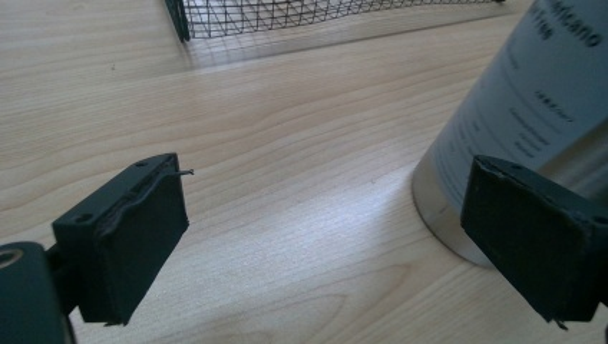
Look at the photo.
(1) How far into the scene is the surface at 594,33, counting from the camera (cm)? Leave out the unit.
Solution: 9.6
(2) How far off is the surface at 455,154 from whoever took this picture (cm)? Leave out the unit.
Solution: 15.9
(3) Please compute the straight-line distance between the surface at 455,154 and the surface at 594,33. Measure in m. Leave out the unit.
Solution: 0.072
